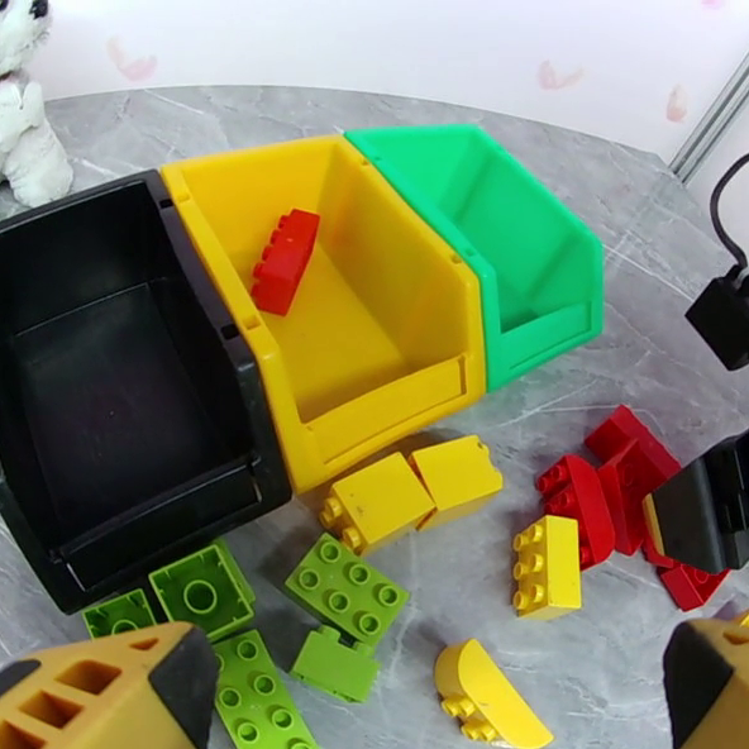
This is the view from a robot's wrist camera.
<question>How far must I push the gripper forward so the fingertips line up with the green legos @ x=348, y=588 in inches? Roughly is fine. Leave out the unit.</question>
<answer>4</answer>
<question>Lateral offset direction of the green legos @ x=348, y=588 relative to the TCP: left or right?</question>
<answer>left</answer>
